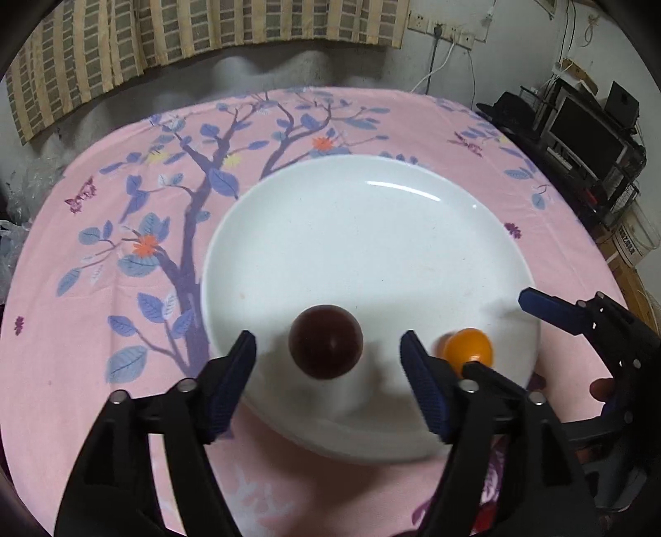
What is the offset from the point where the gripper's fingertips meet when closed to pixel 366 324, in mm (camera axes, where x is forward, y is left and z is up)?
(38, -27, -1)

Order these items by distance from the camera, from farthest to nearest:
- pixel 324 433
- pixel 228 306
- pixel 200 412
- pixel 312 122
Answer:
pixel 312 122 > pixel 228 306 > pixel 324 433 > pixel 200 412

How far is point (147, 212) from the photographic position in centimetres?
21.1

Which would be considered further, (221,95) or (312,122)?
(221,95)

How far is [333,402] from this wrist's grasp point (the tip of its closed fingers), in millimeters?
43

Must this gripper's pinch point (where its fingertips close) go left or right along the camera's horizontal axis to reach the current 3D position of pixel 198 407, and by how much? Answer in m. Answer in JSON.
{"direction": "left", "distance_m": 0.040}

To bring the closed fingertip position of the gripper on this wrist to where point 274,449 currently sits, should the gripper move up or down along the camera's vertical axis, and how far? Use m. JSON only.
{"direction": "down", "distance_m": 0.070}

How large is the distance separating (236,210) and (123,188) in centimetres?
19.8

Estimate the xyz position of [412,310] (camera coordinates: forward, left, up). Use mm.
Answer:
(177, -62, -29)

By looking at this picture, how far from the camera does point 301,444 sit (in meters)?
0.101

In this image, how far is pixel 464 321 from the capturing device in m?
0.173

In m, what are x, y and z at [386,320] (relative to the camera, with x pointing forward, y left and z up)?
(0.171, -0.041, -0.034)

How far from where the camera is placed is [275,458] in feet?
0.387

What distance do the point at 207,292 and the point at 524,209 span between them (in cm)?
38.0

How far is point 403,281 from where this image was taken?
0.624 feet

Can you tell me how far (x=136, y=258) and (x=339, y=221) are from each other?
18.8cm

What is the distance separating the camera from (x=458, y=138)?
35.8 cm

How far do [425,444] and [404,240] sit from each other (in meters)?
0.160

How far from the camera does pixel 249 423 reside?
12.8 centimetres

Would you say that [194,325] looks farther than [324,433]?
Yes

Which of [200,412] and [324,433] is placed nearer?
[200,412]

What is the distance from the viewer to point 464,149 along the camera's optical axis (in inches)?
13.17

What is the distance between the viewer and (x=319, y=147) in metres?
0.277

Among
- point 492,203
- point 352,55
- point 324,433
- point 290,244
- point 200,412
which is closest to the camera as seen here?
point 200,412

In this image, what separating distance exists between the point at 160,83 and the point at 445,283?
3.110ft

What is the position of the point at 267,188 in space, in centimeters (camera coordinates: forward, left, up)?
(19.9, 5.0, 6.9)

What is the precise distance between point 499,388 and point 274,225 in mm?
185
